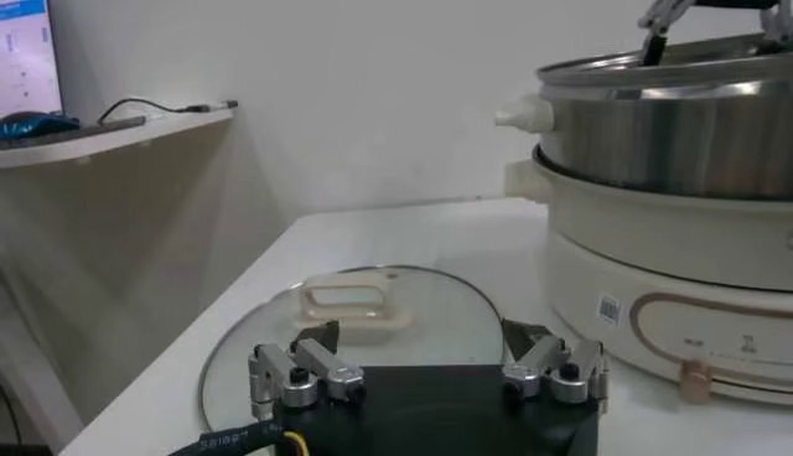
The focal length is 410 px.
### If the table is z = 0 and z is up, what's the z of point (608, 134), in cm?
It's 17.8 cm up.

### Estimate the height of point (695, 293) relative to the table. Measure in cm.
It's 8.4 cm up.

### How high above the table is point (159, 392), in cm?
Its height is 0.0 cm.

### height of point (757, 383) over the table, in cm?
It's 3.0 cm up.

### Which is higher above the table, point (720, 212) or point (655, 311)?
It's point (720, 212).

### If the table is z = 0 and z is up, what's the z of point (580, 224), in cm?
It's 10.9 cm up.

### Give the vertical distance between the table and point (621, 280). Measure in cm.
Its height is 7.9 cm.

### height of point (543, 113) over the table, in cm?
It's 18.8 cm up.

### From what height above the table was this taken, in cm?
It's 23.8 cm up.

